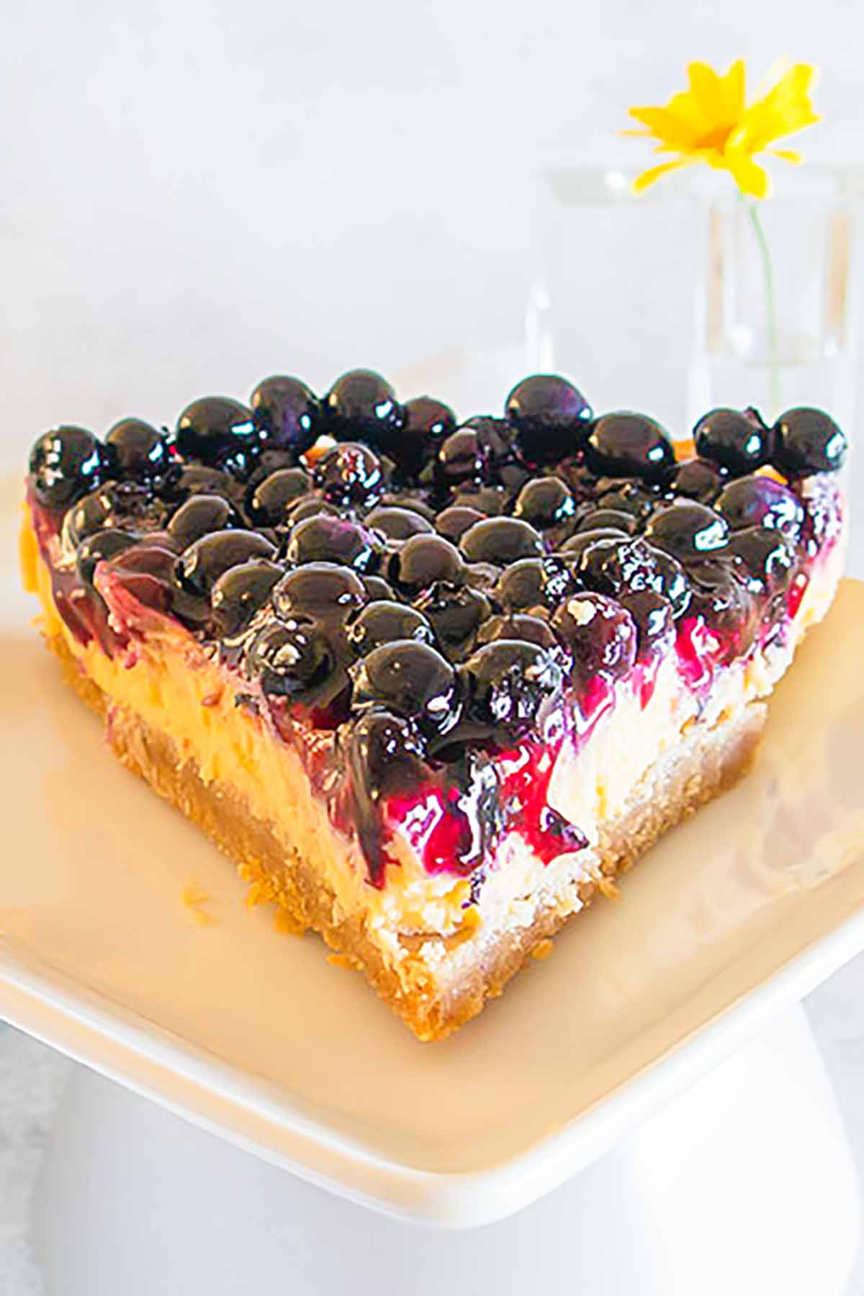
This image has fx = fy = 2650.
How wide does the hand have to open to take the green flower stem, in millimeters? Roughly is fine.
2
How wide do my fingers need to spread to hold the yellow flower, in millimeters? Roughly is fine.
33
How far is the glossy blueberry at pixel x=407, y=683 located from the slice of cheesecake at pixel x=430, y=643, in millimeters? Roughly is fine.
13
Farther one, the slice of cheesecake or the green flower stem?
green flower stem
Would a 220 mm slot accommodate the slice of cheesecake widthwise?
Yes
